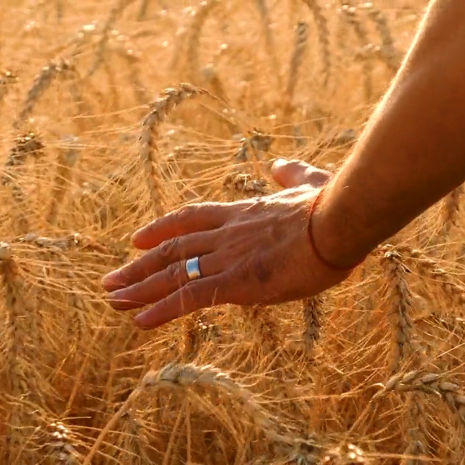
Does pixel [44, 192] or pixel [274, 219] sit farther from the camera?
Pixel [44, 192]
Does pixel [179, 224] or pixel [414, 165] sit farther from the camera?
Pixel [179, 224]
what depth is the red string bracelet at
1.19 m
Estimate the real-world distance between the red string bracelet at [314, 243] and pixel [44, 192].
0.47 m
